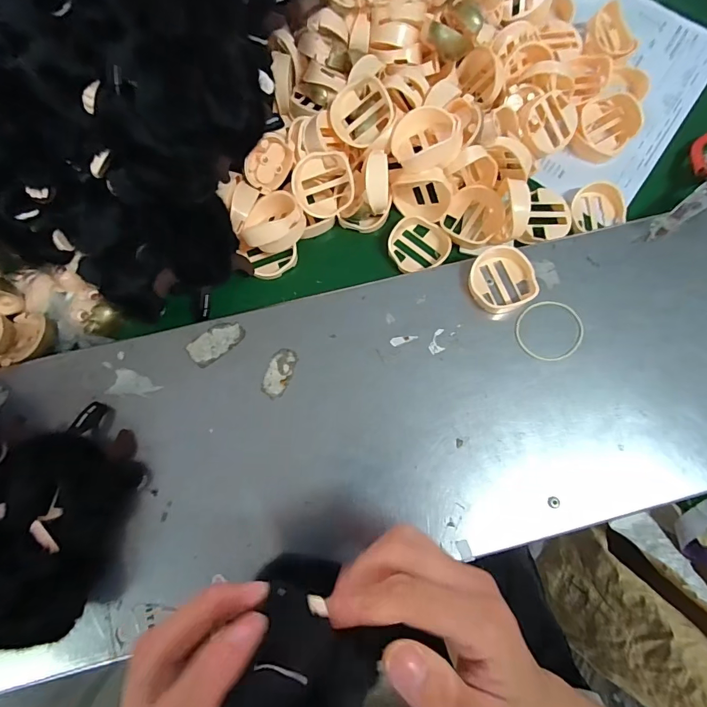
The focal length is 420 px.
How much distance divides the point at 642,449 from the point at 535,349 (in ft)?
0.37

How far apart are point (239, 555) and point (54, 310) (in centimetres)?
28.3

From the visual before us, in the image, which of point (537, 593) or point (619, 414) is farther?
point (537, 593)

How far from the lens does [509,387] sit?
0.35 meters

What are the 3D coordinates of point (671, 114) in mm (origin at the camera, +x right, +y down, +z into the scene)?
(345, -259, 451)

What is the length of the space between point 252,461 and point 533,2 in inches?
21.59

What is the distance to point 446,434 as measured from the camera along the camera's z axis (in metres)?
0.34

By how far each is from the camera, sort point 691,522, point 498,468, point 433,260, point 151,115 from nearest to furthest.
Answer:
1. point 151,115
2. point 498,468
3. point 433,260
4. point 691,522

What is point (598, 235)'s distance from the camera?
0.38 m

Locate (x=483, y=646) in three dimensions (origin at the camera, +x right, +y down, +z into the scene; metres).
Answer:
(0.060, 0.137, 0.194)

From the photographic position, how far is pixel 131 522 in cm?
32.1

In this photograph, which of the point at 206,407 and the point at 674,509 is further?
the point at 674,509

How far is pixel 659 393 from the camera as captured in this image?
1.143ft

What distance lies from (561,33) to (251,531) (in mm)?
583

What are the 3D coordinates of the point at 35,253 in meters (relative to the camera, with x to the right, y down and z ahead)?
(-0.271, -0.085, 0.354)

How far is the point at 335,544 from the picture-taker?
12.61 inches

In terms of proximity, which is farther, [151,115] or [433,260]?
[433,260]

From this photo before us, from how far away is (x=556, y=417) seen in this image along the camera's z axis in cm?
34.4

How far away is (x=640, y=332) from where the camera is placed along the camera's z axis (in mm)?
357

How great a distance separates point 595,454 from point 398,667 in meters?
0.24

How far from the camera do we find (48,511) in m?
0.29

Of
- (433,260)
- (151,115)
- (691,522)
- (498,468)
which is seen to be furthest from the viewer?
(691,522)

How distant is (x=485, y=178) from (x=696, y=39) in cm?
33.5
